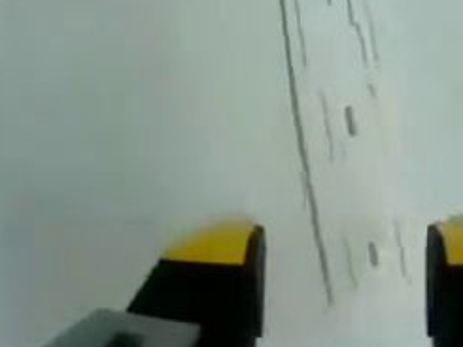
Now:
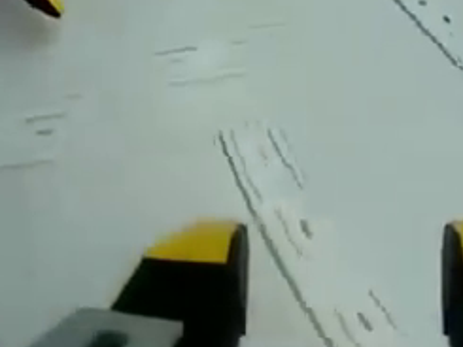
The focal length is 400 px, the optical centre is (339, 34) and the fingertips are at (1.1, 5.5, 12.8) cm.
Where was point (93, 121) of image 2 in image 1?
out of view
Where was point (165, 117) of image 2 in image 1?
out of view
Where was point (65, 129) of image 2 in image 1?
out of view
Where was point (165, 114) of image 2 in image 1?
out of view
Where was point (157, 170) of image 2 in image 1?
[193, 0]
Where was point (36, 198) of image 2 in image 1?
[54, 18]
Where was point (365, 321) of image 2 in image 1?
[374, 254]
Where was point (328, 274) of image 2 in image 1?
[358, 189]
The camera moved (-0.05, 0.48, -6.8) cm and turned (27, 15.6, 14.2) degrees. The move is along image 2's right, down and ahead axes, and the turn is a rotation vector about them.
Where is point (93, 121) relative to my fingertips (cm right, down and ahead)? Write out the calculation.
In image 1: out of view, so can't triangulate
Depth ~ 21.3 cm
Right of the camera ~ -15.5 cm
Down from the camera ~ 5.5 cm
Offset = (right, down, depth) - fingertips = (-15.5, 5.5, 21.3) - (1.1, 5.5, 12.8) = (-16.6, 0.0, 8.5) cm
If I closed now, would that point be between the fingertips? no
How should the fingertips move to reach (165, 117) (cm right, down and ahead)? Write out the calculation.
In image 1: out of view, so can't triangulate
Depth ~ 23.6 cm
Right of the camera ~ -11.2 cm
Down from the camera ~ 5.4 cm
Offset = (right, down, depth) - fingertips = (-11.2, 5.4, 23.6) - (1.1, 5.5, 12.8) = (-12.3, -0.1, 10.8) cm
If I closed now, would that point be between the fingertips? no
